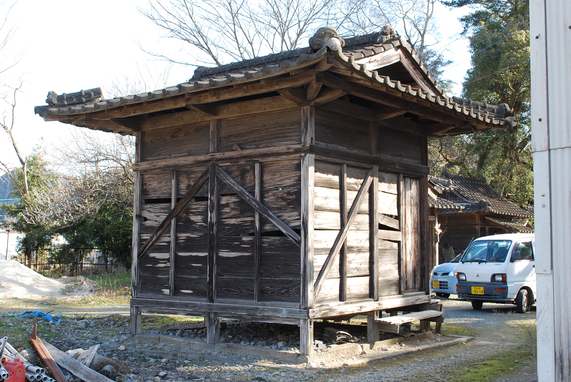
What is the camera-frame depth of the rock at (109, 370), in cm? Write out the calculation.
Edge pixels: (103, 366), (112, 375)
True size parallel to the image plane ≈ 15.0 cm
Apparent size = √((112 - 103)² + (375 - 366)²) = 13 px
Focal length ≈ 480 px
Distance from the camera = focal length × true size / apparent size = 480 × 15.0 / 13 = 553.8 cm
